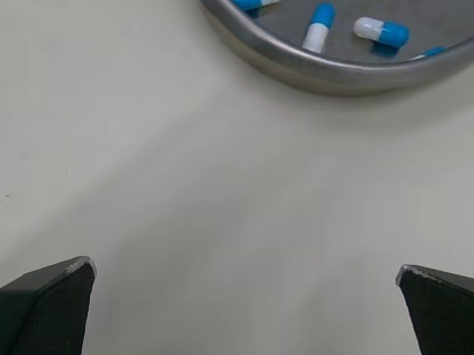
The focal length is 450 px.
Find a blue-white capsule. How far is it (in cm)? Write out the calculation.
Pixel: (390, 34)
Edges: (356, 23), (409, 39)
Size in the image = √((409 - 356)² + (39 - 23)²) = 55 px
Actual size ≈ 2.0 cm
Distance from the camera = focal length × actual size / size in the image = 450 × 2.0 / 55 = 16.4 cm
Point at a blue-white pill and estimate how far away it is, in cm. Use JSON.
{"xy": [323, 16], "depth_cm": 16.6}
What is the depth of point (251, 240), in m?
0.15
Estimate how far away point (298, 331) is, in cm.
14.6
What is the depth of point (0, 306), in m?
0.07
